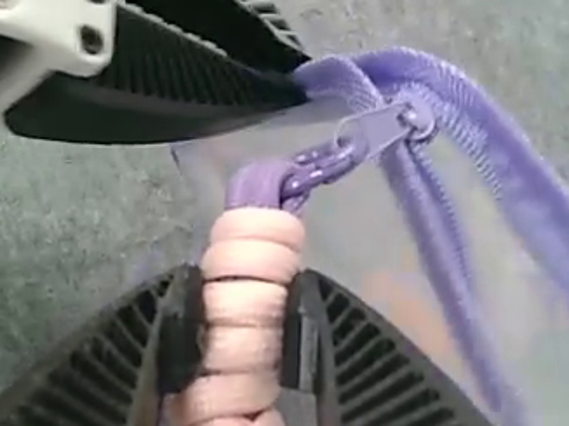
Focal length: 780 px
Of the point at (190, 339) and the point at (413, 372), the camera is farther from the point at (190, 339).
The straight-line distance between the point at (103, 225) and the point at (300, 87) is 20.0 cm.
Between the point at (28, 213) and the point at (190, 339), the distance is 24.9 cm.
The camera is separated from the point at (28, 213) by 36.0 cm.
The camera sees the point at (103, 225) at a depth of 36.8 cm.
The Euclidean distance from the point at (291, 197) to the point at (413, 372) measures 6.6 cm.
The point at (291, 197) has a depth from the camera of 17.1 cm.
